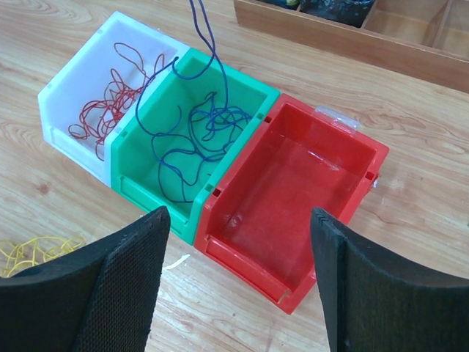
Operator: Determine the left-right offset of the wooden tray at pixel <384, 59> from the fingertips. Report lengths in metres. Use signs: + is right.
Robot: 0.171
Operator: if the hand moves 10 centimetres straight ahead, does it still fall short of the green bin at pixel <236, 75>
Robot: yes
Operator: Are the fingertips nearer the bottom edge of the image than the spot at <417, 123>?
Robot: yes
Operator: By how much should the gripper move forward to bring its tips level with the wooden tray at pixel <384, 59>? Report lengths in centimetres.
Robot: 28.5
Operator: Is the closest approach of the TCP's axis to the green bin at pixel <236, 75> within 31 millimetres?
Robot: no
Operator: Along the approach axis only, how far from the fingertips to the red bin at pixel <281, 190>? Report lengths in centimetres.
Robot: 14.4
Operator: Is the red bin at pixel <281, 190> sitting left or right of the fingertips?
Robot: right
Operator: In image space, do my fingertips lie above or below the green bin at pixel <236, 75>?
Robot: below
